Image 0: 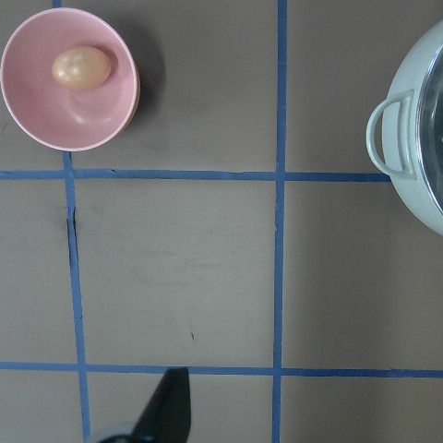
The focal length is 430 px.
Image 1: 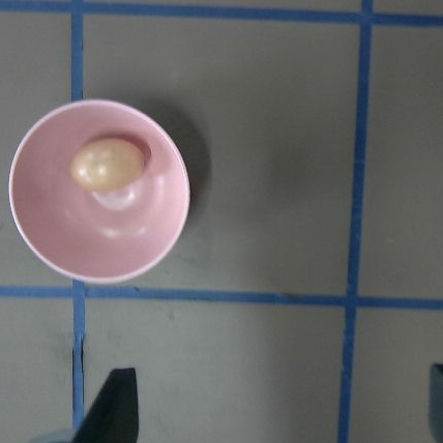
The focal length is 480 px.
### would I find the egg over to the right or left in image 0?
left

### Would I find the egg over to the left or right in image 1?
left

